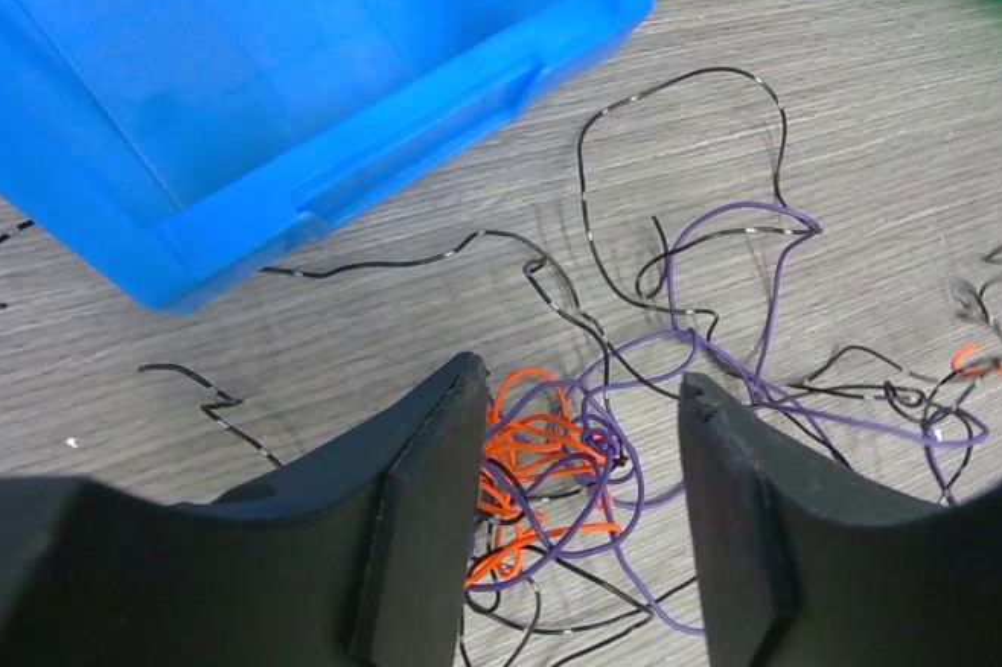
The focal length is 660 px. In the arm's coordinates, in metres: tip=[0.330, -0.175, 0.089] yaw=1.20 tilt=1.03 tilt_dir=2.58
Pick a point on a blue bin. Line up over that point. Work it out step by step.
Blue bin: at (212, 84)
Where the gripper would land: (516, 386)
Gap right in the picture ≈ -0.096 m
Gap up in the picture ≈ 0.092 m
Picture right, in the arm's axes = (cos(yaw), sin(yaw)) = (cos(1.20), sin(1.20)) = (0.362, 0.932)
Picture up, in the arm's axes = (-sin(yaw), cos(yaw)) = (-0.932, 0.362)
Move = gap right × picture right + gap up × picture up = -0.096 × (0.362, 0.932) + 0.092 × (-0.932, 0.362) = (-0.120, -0.056) m
Goal = tip + move = (0.330, -0.175) + (-0.120, -0.056) = (0.210, -0.231) m
Length of the move = √((-0.120)² + (-0.056)²) = 0.132 m
Lined up before the move (within 0.02 m)? 0.132 ≥ 0.02, so no
